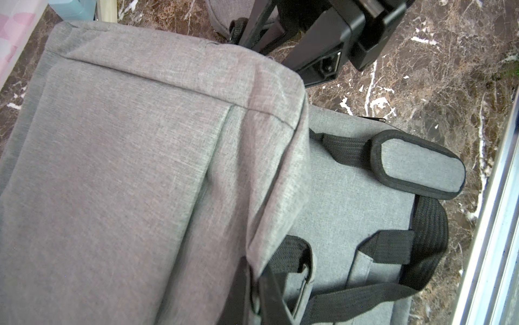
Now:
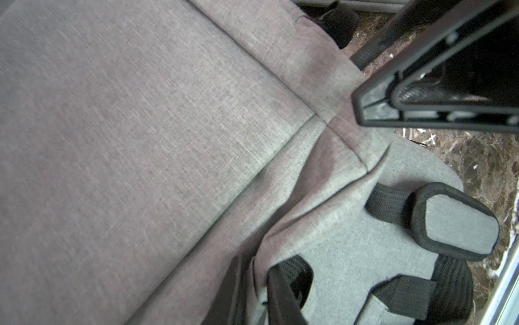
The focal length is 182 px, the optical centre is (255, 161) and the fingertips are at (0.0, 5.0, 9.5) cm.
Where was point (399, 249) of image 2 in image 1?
[374, 209]
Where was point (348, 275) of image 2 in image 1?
[334, 239]
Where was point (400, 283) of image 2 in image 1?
[380, 237]
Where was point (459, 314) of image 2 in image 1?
[439, 248]
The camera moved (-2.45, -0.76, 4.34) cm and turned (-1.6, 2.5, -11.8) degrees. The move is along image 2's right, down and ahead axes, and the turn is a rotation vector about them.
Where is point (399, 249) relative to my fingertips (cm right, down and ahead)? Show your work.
Match in image 1: (374, 209)
Lens distortion: small
Without the rotation = (374, 209) rotated by (1.6, -2.5, 11.8) degrees = (351, 224)
Disparity in x = 351 - 399 = -48 px
Pixels from centre = 351 - 255 = 96 px
Depth = (focal length * move right - pixels from centre * move ahead) / disparity = (182 * (-2.45) - 96 * 4.34) / (-48) = (-445.9 - 416.64) / (-48) = -862.54 / (-48) = 18.0 cm
Right of the camera ~ 14.3 cm
Down from the camera ~ 8.2 cm
From the fingertips = (right, down, depth) - fingertips = (14.3, 8.2, 18.0) - (0.0, 5.0, 9.5) = (14.3, 3.2, 8.5) cm
Is that point where the fingertips would close? no
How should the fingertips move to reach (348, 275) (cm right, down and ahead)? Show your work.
Match in image 1: (334, 239)
Lens distortion: small
Without the rotation = (334, 239) rotated by (1.6, -2.5, 11.8) degrees = (307, 245)
Disparity in x = 307 - 348 = -41 px
Pixels from centre = 307 - 255 = 52 px
Depth = (focal length * move right - pixels from centre * move ahead) / disparity = (182 * (-2.45) - 52 * 4.34) / (-41) = (-445.9 - 225.68) / (-41) = -671.58 / (-41) = 16.4 cm
Right of the camera ~ 8.4 cm
Down from the camera ~ 9.6 cm
From the fingertips = (right, down, depth) - fingertips = (8.4, 9.6, 16.4) - (0.0, 5.0, 9.5) = (8.4, 4.6, 6.9) cm
Is that point where the fingertips would close? no
